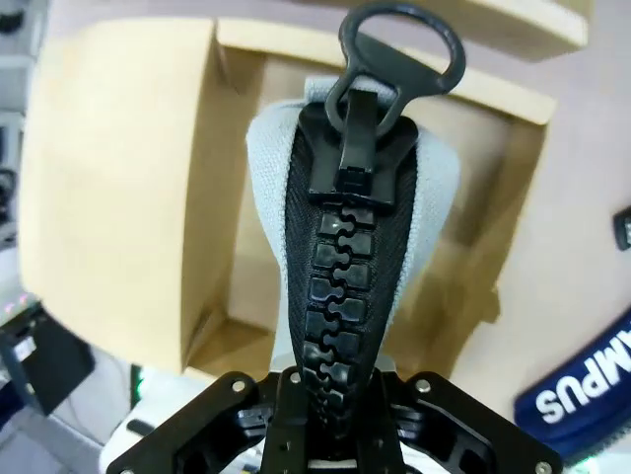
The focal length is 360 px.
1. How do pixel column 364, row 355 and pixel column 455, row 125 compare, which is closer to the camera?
pixel column 364, row 355
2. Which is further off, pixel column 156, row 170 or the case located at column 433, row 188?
pixel column 156, row 170
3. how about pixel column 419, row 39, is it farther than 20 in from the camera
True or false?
false
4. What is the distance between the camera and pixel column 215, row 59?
6.9 in
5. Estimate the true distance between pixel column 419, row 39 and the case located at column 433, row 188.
7.0 in
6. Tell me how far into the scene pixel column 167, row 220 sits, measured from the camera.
8.0 in
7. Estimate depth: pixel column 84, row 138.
7.9 in
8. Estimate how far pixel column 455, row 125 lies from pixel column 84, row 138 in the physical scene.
10.1 in
